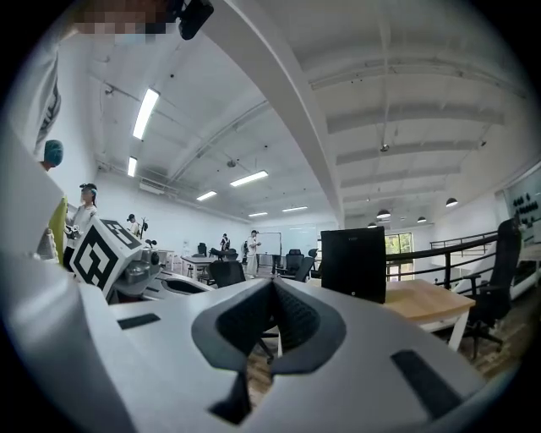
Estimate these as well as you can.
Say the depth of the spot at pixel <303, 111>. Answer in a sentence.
The distance between the lens and the spot at pixel <303, 111> is 0.89 meters.
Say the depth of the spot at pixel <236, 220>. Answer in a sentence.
The distance between the lens and the spot at pixel <236, 220> is 7.81 meters.
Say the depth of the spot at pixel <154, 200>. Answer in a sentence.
The distance between the lens and the spot at pixel <154, 200> is 4.36 meters.
